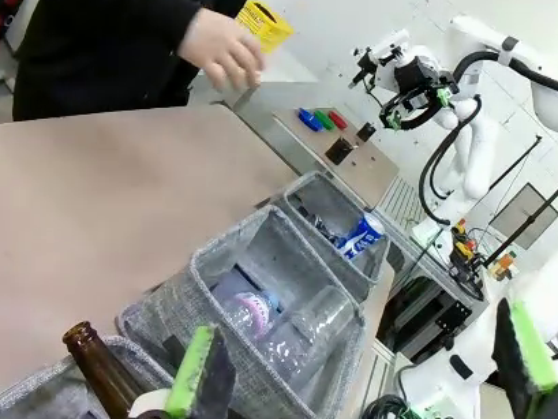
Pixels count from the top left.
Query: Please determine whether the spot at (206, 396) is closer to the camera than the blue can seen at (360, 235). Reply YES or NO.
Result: YES
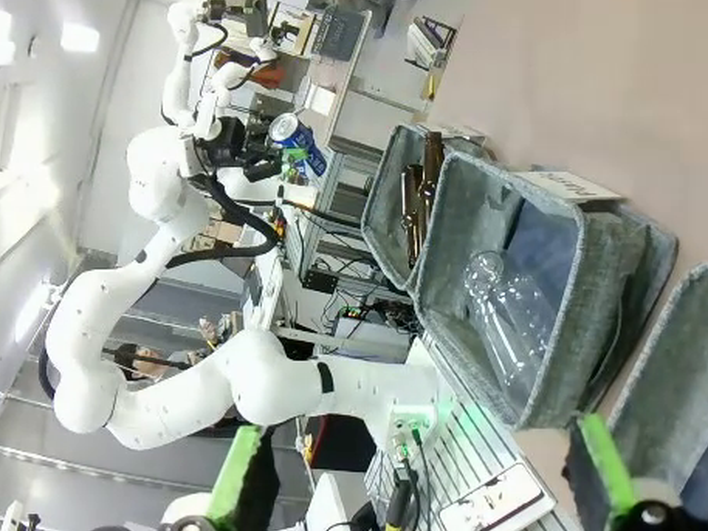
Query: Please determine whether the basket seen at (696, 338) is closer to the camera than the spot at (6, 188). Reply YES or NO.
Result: YES
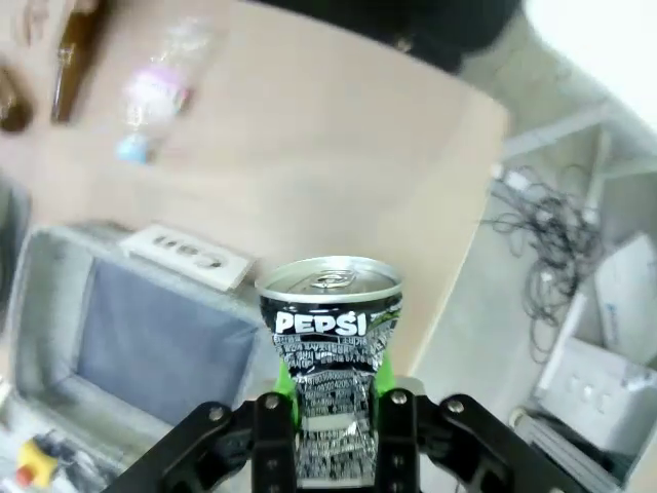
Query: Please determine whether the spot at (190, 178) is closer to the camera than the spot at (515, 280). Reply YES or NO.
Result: YES
